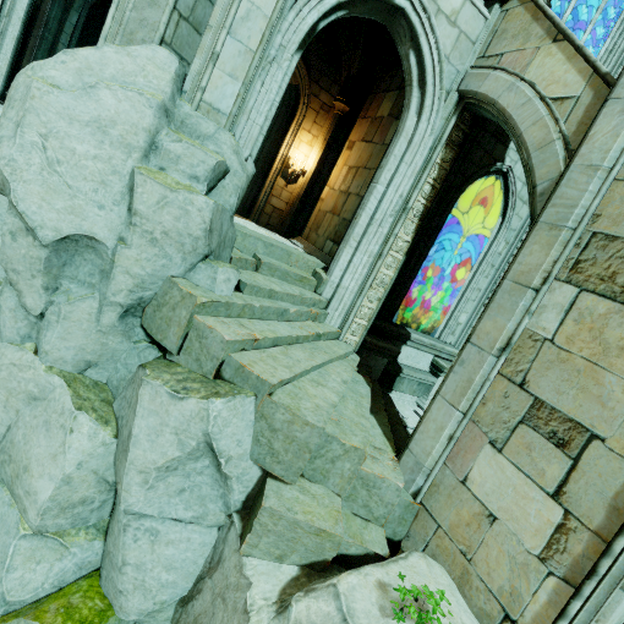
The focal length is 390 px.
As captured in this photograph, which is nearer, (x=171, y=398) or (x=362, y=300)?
(x=171, y=398)

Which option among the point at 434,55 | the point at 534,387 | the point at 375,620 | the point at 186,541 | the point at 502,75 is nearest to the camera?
the point at 375,620

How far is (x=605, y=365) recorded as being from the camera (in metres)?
3.98

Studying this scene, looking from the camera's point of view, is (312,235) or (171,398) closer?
(171,398)

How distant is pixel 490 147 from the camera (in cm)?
847

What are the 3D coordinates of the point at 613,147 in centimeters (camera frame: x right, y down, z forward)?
(355, -194, 440)

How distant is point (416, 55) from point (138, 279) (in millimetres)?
6169

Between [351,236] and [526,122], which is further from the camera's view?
[351,236]

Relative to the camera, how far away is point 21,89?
15.0 feet

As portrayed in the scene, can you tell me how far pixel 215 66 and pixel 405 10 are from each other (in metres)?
3.43

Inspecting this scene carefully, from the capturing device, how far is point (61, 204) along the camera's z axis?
467 cm

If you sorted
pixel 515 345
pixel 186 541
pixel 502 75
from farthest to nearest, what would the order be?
pixel 502 75 > pixel 186 541 > pixel 515 345

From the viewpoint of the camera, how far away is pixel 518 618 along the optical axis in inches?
160

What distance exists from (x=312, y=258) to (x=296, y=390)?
13.5 feet

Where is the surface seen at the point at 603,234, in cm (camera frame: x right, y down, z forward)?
(333, -89, 432)

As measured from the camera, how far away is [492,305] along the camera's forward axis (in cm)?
518

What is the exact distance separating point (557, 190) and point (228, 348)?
4.66m

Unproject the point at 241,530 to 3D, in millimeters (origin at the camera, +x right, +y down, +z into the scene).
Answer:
(-849, 2647, 4926)

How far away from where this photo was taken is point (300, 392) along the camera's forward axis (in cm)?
531

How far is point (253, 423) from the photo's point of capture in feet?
16.0

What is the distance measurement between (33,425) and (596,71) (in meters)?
8.77

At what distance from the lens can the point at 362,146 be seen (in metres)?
11.0

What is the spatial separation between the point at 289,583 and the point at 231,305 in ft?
11.3
